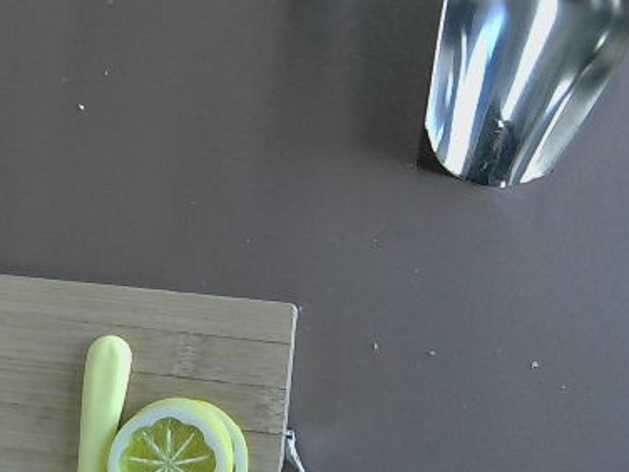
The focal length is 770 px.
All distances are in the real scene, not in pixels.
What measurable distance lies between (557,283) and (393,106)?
12.7cm

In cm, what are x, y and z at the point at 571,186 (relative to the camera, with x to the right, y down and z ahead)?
(13.5, -2.6, 41.9)

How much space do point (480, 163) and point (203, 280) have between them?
0.519 ft

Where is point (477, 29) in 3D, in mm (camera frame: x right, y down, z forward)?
(83, -106, 403)

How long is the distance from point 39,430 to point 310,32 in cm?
25.6

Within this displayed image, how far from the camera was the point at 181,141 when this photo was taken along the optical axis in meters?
0.42

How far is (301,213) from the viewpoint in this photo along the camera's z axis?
0.42 metres

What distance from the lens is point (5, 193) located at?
1.363 feet

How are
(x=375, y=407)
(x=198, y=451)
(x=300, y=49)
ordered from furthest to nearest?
(x=300, y=49) → (x=375, y=407) → (x=198, y=451)

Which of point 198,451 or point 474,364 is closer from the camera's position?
point 198,451

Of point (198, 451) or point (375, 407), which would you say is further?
point (375, 407)

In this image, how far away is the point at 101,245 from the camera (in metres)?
0.41

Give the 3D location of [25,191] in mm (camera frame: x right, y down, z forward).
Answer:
(-158, -24, 416)

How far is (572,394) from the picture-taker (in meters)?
0.40

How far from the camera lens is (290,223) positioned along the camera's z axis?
41.5cm

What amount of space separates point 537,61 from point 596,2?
0.04m

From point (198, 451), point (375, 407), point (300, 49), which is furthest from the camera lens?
point (300, 49)

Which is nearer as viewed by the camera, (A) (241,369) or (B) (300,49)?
(A) (241,369)

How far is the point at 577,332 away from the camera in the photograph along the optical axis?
40.8cm

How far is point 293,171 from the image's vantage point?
1.375 feet

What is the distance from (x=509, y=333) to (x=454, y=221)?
0.06 meters

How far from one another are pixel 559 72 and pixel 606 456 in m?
0.20

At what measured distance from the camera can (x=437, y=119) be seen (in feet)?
1.32
